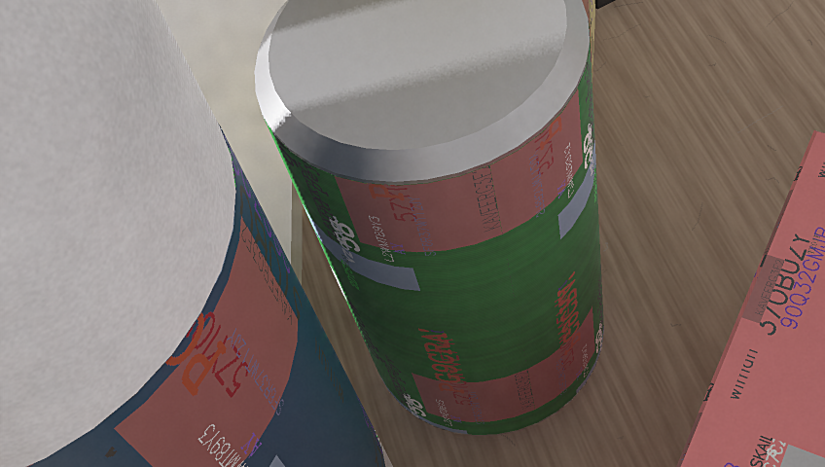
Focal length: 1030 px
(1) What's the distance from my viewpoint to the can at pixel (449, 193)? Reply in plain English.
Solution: It's 18.6 centimeters away.
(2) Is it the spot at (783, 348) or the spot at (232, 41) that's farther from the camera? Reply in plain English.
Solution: The spot at (232, 41), by depth.
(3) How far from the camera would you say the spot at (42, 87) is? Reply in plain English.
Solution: Roughly 10.3 centimeters.
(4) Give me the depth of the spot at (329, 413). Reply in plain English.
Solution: Close to 18.7 centimeters.
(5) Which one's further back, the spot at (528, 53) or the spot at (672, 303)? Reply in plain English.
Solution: That would be the spot at (672, 303).
